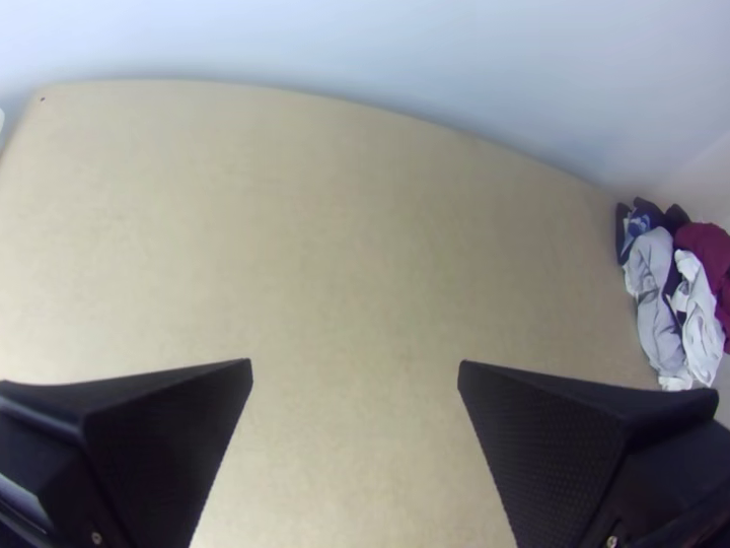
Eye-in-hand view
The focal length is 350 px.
- Quick one: depth of the spot at x=193, y=201 in cm? No need to be exact.
- 27 centimeters.
- Does the spot at x=532, y=256 sit beyond the 60 centimeters mark from the camera?
- No.
- depth of the spot at x=612, y=258
(in cm) No need to be exact.
- 54 centimeters.
- Need depth of the spot at x=83, y=118 from the camera. (in cm) No need to be exact.
- 25 centimeters.
- Between the spot at x=83, y=118 and the spot at x=370, y=536, how far is it in cm? No need to be exact.
- 48 centimeters.
- is the spot at x=370, y=536 behind the spot at x=248, y=121 depth-wise
- No.
